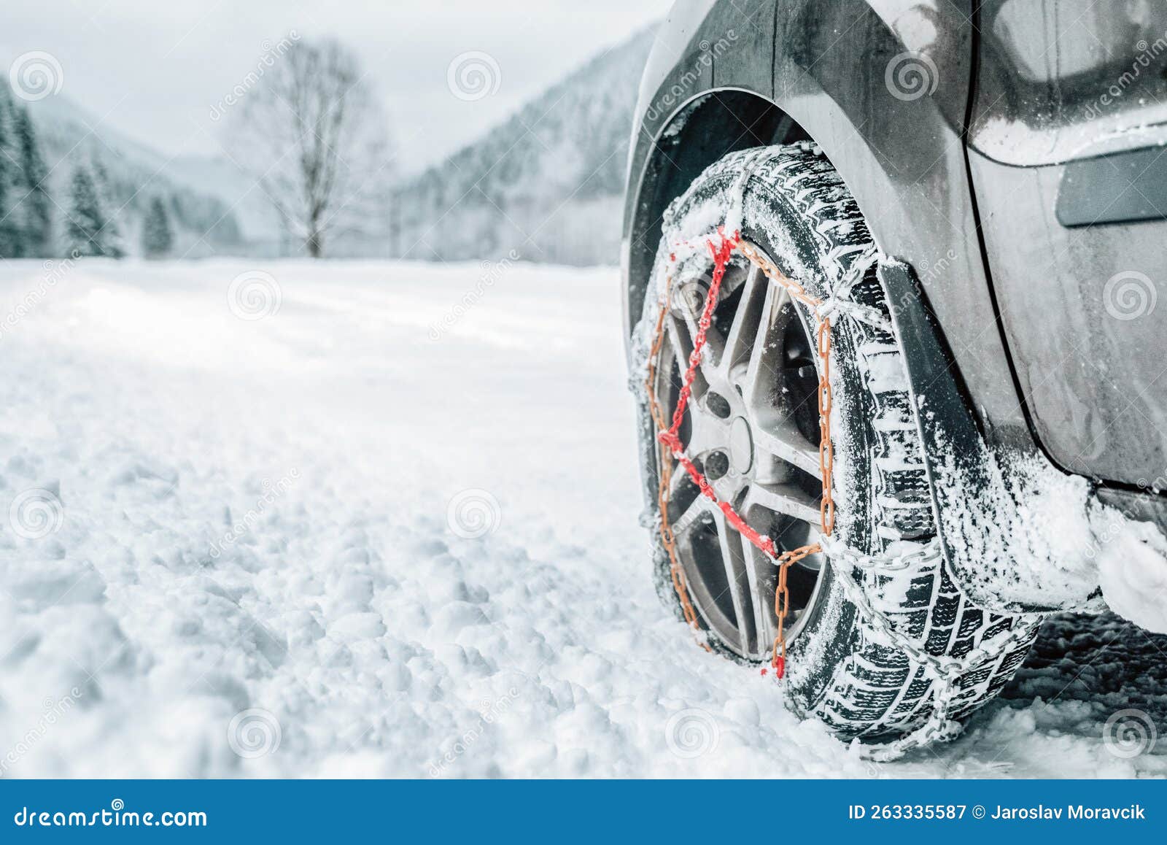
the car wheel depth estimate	133 centimetres
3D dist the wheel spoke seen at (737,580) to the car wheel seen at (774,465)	18 centimetres
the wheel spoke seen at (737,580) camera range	144 centimetres
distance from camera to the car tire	114 centimetres
